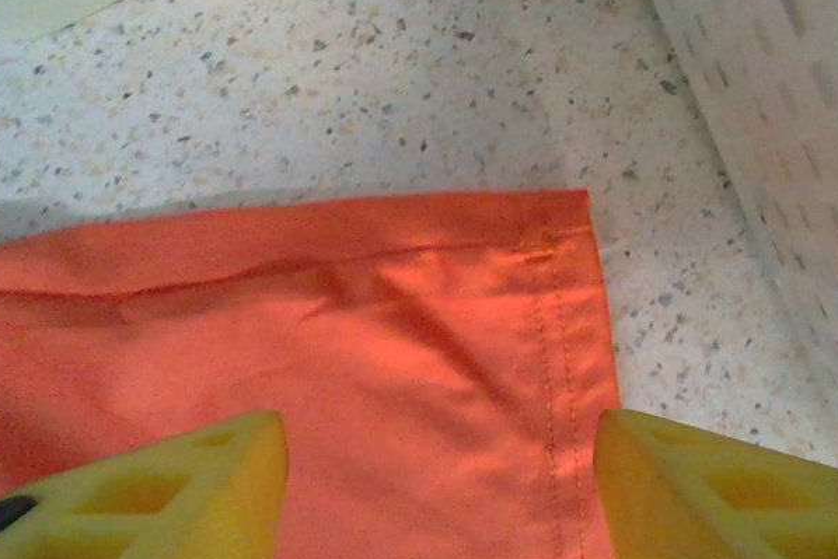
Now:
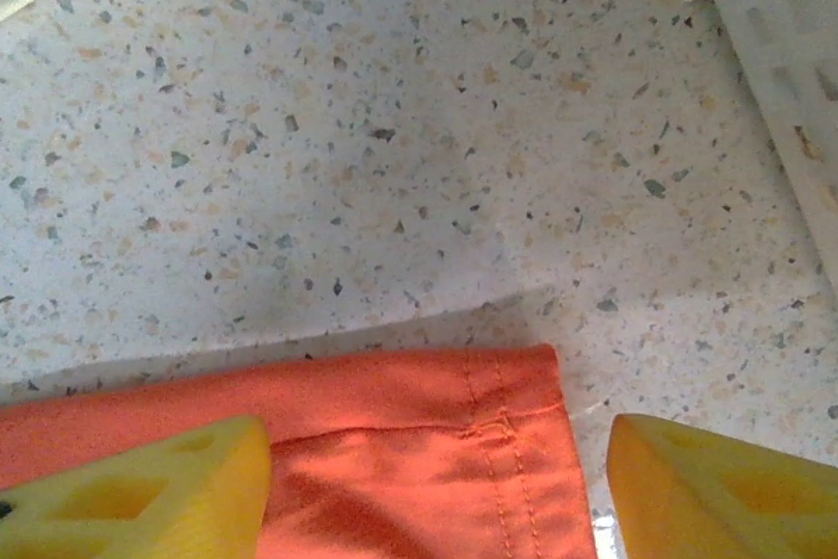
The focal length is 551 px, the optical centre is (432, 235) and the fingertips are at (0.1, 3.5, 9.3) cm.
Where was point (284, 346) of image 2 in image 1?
[379, 187]
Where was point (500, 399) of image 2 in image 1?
[543, 222]
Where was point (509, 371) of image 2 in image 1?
[551, 202]
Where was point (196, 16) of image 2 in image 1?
out of view
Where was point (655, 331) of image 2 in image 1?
[667, 198]
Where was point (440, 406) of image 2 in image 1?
[495, 228]
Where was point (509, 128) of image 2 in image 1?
[558, 36]
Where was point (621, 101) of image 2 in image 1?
[643, 21]
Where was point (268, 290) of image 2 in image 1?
[371, 144]
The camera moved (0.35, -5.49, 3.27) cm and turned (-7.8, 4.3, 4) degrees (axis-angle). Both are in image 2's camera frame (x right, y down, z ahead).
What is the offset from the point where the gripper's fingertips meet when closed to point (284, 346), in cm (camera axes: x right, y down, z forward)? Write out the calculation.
Match in image 1: (379, 187)
Lens distortion: small
Without the rotation = (379, 187) rotated by (7.8, -4.3, -4) degrees = (329, 115)
Shift in y = 115 - 346 = -231 px
Pixels from centre = 115 - 235 = -120 px
Depth = (focal length * move down - pixels from centre * move ahead) / shift = (551 * (-5.49) - (-120) * 3.27) / (-231) = (-3024.99 - (-392.4)) / (-231) = -2632.59 / (-231) = 11.4 cm
Right of the camera = (x - centre x) * depth / focal length = (284 - 432) * 11.4 / 551 = -3.1 cm
Down from the camera = (y - centre y) * depth / focal length = (346 - 235) * 11.4 / 551 = 2.3 cm
From the fingertips = (right, down, depth) - fingertips = (-3.1, 2.3, 11.4) - (0.1, 3.5, 9.3) = (-3.2, -1.2, 2.1) cm
Between the fingers? no
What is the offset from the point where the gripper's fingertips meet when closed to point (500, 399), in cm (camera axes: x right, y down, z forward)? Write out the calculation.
Match in image 1: (543, 222)
Lens distortion: small
Without the rotation = (543, 222) rotated by (7.8, -4.3, -4) degrees = (498, 141)
Shift in y = 141 - 399 = -258 px
Pixels from centre = 141 - 235 = -94 px
Depth = (focal length * move down - pixels from centre * move ahead) / shift = (551 * (-5.49) - (-94) * 3.27) / (-258) = (-3024.99 - (-307.38)) / (-258) = -2717.61 / (-258) = 10.5 cm
Right of the camera = (x - centre x) * depth / focal length = (500 - 432) * 10.5 / 551 = 1.3 cm
Down from the camera = (y - centre y) * depth / focal length = (399 - 235) * 10.5 / 551 = 3.1 cm
From the fingertips = (right, down, depth) - fingertips = (1.3, 3.1, 10.5) - (0.1, 3.5, 9.3) = (1.2, -0.4, 1.2) cm
Between the fingers? maybe
